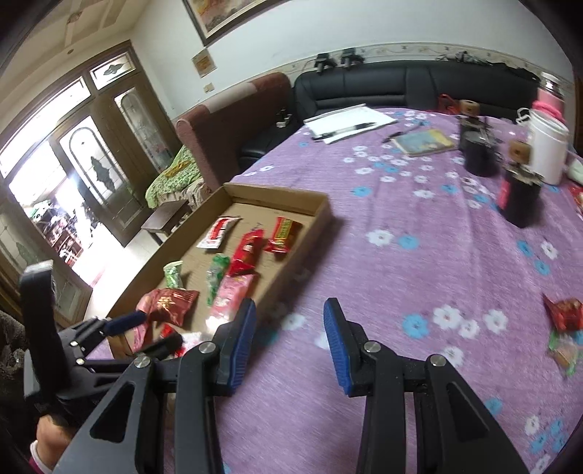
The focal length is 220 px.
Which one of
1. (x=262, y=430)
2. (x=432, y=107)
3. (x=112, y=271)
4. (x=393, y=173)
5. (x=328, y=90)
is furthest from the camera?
(x=112, y=271)

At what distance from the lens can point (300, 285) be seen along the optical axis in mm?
223

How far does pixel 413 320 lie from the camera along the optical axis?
159 millimetres

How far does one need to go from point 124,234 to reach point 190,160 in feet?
4.601

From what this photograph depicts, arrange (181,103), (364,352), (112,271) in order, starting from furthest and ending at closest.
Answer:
(181,103)
(112,271)
(364,352)

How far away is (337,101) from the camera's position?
120.8 cm

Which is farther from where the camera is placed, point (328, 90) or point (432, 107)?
point (328, 90)

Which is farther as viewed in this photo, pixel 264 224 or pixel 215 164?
pixel 215 164

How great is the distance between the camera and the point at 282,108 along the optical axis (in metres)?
1.484

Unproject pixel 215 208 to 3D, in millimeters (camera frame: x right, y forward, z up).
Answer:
(-125, 359, 62)

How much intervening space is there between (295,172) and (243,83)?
1384 mm

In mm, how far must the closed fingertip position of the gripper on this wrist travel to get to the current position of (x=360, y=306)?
85

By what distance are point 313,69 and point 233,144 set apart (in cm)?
88.4

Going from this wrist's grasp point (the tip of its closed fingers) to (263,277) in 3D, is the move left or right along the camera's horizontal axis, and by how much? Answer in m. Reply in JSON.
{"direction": "left", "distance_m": 0.030}

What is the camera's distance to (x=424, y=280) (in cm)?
17.8

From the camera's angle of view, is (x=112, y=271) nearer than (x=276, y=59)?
No

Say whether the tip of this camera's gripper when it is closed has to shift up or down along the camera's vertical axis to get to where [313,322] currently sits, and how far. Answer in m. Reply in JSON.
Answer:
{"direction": "down", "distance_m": 0.032}

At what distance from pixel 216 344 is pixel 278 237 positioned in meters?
0.181

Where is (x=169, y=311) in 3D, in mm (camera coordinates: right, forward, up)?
(-140, 224, -77)

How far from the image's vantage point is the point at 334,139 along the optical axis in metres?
0.441

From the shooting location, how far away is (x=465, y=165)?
25.0 centimetres

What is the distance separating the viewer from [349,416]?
12.5 centimetres

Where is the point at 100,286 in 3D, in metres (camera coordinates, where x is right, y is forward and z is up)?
(-2.371, 2.013, -0.516)

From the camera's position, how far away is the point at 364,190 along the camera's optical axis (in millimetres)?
290

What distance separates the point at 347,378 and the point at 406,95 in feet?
4.615

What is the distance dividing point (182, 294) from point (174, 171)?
2278mm

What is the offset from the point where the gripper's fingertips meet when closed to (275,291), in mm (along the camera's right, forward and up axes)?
(-14, 73, -5)
